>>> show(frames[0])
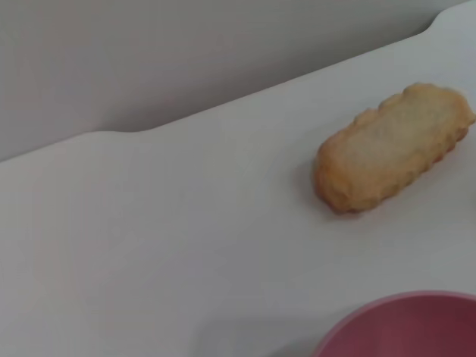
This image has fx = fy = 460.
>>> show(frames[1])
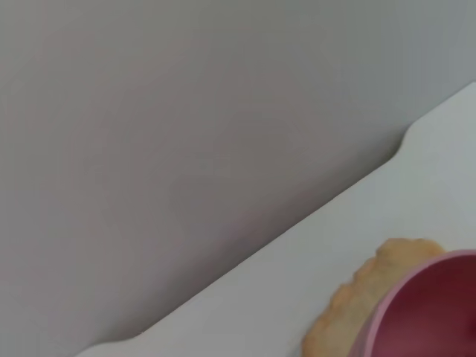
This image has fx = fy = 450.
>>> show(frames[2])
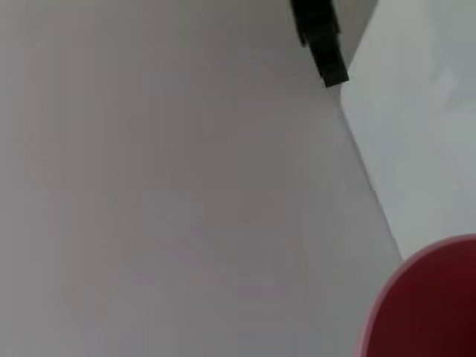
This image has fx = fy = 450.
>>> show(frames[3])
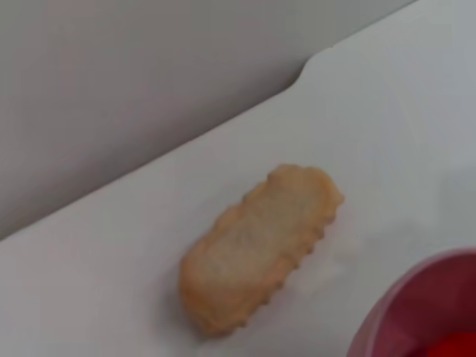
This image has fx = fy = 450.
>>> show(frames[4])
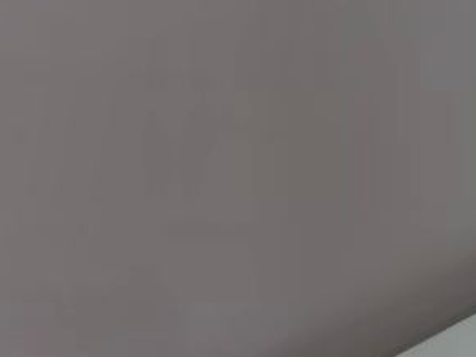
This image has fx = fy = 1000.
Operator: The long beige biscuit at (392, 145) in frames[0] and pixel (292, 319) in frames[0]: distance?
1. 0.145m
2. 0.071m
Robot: 1. 0.145m
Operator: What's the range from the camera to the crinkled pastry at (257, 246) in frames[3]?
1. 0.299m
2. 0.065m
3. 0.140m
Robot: 1. 0.299m
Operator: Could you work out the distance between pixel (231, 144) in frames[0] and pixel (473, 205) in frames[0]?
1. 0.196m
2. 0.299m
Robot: 1. 0.196m
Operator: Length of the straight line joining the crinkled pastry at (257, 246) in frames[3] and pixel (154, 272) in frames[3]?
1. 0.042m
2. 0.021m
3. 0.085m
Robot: 3. 0.085m
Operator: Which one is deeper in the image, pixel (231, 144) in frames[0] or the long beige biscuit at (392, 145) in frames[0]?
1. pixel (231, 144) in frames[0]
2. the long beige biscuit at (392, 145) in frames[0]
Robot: 1. pixel (231, 144) in frames[0]
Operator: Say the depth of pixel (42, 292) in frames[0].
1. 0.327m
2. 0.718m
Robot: 1. 0.327m
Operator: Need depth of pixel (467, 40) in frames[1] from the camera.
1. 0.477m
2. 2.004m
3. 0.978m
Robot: 1. 0.477m
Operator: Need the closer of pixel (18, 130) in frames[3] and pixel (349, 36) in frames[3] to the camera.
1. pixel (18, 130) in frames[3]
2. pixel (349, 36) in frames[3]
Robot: 1. pixel (18, 130) in frames[3]
